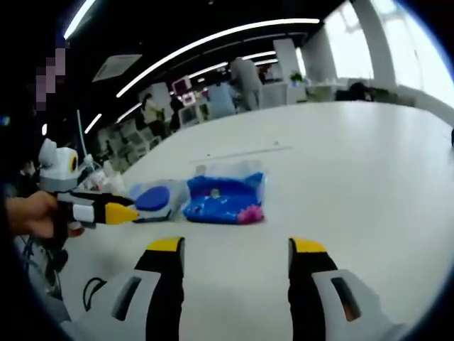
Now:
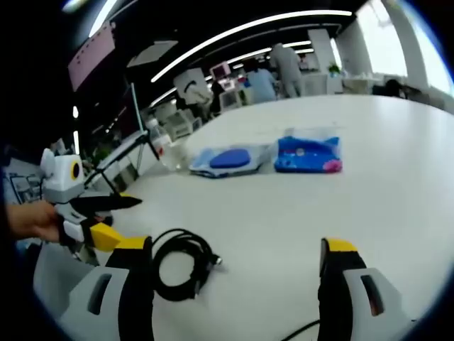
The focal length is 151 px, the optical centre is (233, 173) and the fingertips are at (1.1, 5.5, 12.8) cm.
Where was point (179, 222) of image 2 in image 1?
[97, 271]
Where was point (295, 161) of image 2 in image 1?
[206, 208]
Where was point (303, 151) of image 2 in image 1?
[218, 193]
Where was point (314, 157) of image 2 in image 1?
[229, 202]
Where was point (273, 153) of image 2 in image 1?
[187, 195]
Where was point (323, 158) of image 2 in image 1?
[242, 202]
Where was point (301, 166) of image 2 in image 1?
[212, 215]
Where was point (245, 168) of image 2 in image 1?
[158, 214]
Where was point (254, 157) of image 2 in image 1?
[172, 198]
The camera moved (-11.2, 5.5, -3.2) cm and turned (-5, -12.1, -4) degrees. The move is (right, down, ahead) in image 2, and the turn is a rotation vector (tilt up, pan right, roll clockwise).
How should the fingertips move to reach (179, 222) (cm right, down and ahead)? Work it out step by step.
In image 1: (97, 271)
Lens distortion: too large to triangulate
Depth by eye ~ 25.1 cm
Right of the camera ~ -9.8 cm
Down from the camera ~ 9.0 cm
From the fingertips = (right, down, depth) - fingertips = (-9.8, 9.0, 25.1) - (1.1, 5.5, 12.8) = (-10.9, 3.5, 12.3) cm
Between the fingers? no
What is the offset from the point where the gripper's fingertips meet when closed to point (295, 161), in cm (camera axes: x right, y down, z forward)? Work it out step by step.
In image 1: (206, 208)
Lens distortion: too large to triangulate
Depth by eye ~ 26.8 cm
Right of the camera ~ 11.7 cm
Down from the camera ~ -2.2 cm
From the fingertips = (right, down, depth) - fingertips = (11.7, -2.2, 26.8) - (1.1, 5.5, 12.8) = (10.6, -7.7, 14.0) cm
Between the fingers? no
